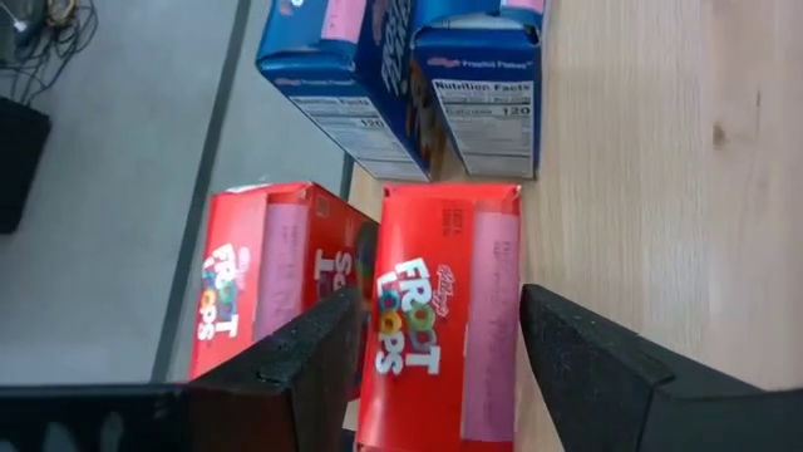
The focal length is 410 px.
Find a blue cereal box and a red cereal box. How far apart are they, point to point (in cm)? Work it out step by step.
Blue cereal box: pixel (478, 35), depth ≈ 12.2 cm
Red cereal box: pixel (439, 376), depth ≈ 11.2 cm
Difference in the image plane ≈ 9.9 cm
Depth difference = 12.2 − 11.2 = 1.0 cm
Total distance = √(difference in the image plane² + depth difference²) = √(9.9² + 1.0²) = 10.0 cm
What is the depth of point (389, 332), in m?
0.12
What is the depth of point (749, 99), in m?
0.34
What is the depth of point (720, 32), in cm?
35.6
